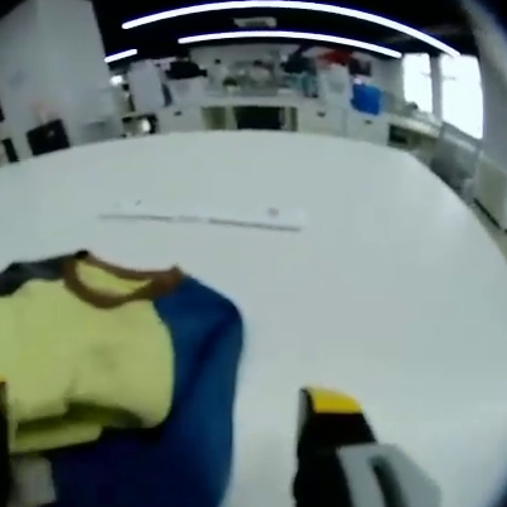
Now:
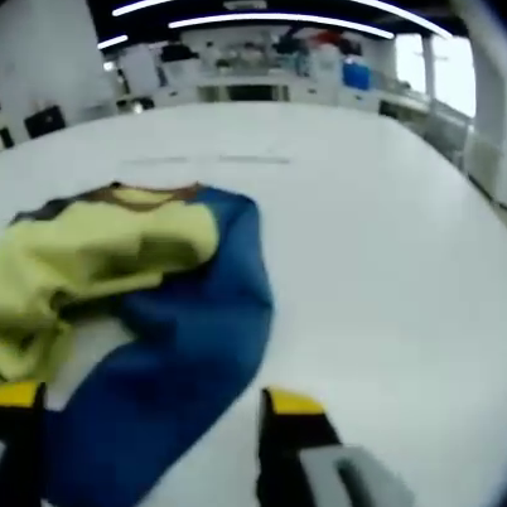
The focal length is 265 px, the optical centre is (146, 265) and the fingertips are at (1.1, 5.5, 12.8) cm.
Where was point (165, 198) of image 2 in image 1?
[134, 290]
